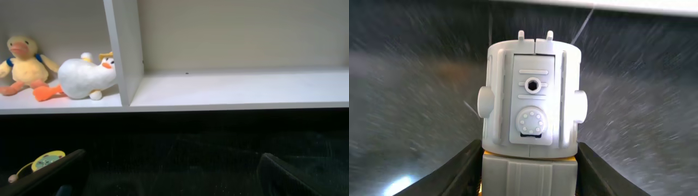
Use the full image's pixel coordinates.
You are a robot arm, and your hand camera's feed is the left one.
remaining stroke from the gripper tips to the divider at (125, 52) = 23.8 centimetres.
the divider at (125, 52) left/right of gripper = Left.
